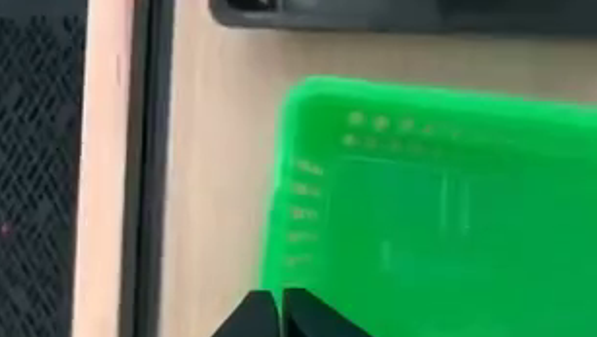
The estimated depth of point <314, 20> from the camera is 7.7 in.
Point <59, 39> has a depth from the camera of 21.8 in.
The depth of point <16, 123> is 21.7 in.
Comparing point <430, 324> and point <259, 297>, the more distant object is point <430, 324>.
In camera coordinates, point <179, 88> has a depth of 9.2 in.
From where the picture was taken, point <234, 226> is about 9.1 in away.
